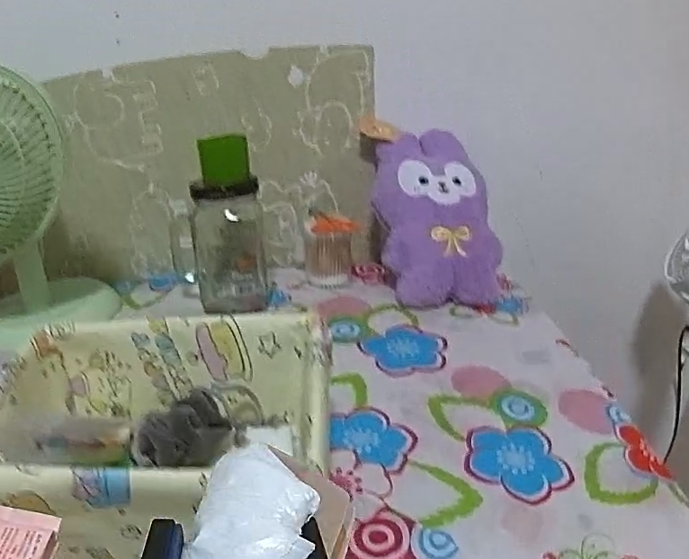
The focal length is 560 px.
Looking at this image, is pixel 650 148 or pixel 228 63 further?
pixel 650 148

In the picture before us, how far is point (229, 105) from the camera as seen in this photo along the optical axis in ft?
2.11

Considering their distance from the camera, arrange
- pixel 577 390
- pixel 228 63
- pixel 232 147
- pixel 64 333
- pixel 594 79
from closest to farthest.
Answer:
pixel 64 333 < pixel 577 390 < pixel 232 147 < pixel 228 63 < pixel 594 79

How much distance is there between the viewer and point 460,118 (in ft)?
2.23

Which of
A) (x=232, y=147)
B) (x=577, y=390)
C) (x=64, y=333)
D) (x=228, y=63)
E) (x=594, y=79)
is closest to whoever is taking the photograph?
(x=64, y=333)

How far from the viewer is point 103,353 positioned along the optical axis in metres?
0.34

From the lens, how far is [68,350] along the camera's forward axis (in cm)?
34.2

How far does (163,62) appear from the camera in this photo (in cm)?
61.1

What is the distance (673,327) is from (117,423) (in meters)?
0.88

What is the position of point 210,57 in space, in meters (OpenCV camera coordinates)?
(-0.145, -0.273, 0.617)

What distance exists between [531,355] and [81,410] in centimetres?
39.4

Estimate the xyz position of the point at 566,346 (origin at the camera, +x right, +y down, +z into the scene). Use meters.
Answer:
(0.222, 0.056, 0.519)

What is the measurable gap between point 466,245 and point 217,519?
1.702 feet

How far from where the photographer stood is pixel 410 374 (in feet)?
1.53

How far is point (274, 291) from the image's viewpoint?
638 mm

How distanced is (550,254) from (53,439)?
680 mm

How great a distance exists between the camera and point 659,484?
1.096 feet

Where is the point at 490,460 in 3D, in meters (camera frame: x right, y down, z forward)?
(0.105, 0.120, 0.362)

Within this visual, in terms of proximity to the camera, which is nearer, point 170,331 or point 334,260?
point 170,331

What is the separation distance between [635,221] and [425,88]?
14.72 inches

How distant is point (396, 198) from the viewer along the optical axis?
612 millimetres

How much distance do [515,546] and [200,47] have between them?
23.73 inches
